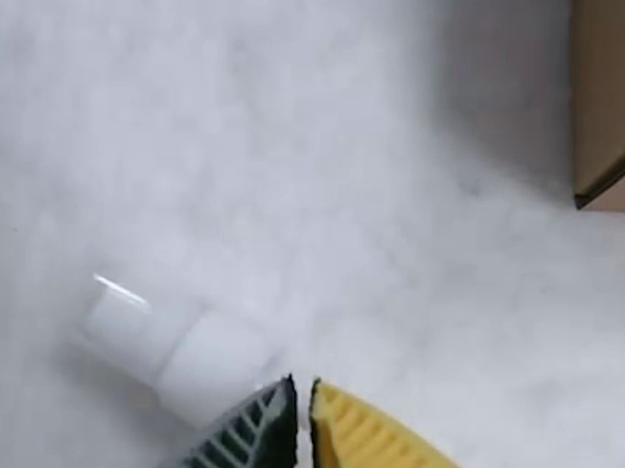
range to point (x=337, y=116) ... 0.168 metres
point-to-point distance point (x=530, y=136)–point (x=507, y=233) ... 0.026 metres
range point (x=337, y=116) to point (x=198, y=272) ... 0.053 metres
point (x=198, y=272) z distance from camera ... 0.160 metres
